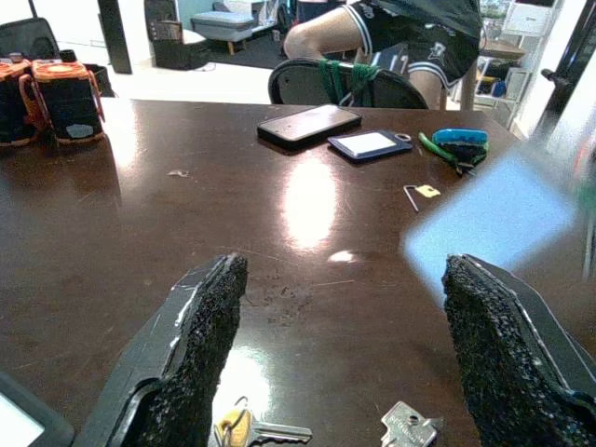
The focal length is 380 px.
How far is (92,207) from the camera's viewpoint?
38.2cm

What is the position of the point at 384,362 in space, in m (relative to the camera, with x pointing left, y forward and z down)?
(-0.054, 0.246, 0.093)

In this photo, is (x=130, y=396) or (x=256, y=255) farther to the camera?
(x=256, y=255)

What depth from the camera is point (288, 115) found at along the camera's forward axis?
640 mm

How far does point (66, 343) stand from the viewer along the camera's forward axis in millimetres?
246

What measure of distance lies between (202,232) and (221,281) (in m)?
0.27

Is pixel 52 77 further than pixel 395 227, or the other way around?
pixel 52 77

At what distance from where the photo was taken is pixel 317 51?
3.841 ft

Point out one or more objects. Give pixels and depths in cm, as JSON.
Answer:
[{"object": "keys", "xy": [260, 432], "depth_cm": 20.4}]

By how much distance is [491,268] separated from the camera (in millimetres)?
95

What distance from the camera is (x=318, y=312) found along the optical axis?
28.0cm

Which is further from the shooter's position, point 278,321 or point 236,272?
point 278,321

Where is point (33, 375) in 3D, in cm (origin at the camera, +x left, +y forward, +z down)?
(16.0, 22.5, 9.4)

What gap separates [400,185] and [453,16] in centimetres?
95.4

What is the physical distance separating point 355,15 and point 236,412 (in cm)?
122.7

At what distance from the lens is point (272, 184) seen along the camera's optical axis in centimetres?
44.0

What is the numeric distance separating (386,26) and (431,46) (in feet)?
0.52

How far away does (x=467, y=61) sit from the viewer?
1.18 meters
